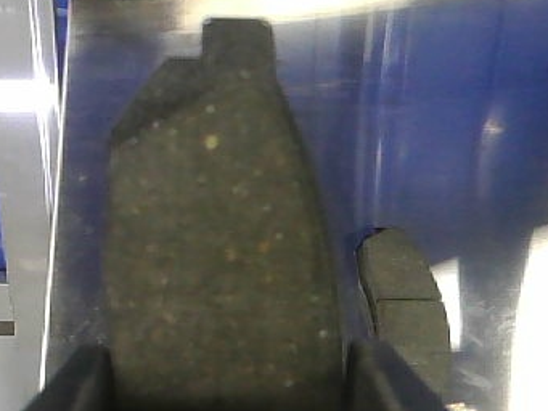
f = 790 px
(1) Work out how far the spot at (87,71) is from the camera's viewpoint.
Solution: Looks like 50.1 cm.
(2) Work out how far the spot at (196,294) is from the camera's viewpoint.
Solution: Looks like 10.9 cm.
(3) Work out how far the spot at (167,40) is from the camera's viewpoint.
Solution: Looks like 53.5 cm.
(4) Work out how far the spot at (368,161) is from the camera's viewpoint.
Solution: Looks like 47.8 cm.
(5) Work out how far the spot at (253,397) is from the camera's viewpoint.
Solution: Looks like 10.8 cm.
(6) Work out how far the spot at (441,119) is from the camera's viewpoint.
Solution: Looks like 51.9 cm.
